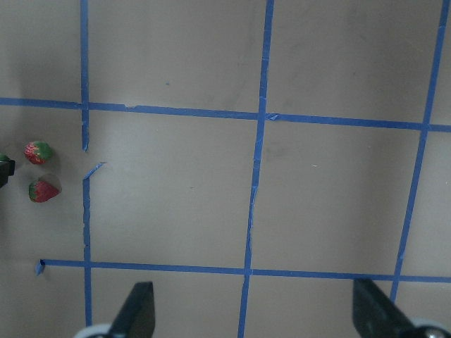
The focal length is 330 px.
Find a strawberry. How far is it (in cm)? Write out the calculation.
Location: (38, 151)
Edges: (38, 141), (38, 163)
Apparent size = 163 − 141 = 22 px
Real size ≈ 2.9 cm
Depth = focal length × real size ÷ apparent size = 330 × 2.9 ÷ 22 = 43.5 cm
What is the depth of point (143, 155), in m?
0.462
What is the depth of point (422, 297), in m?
0.520
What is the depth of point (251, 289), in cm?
51.0
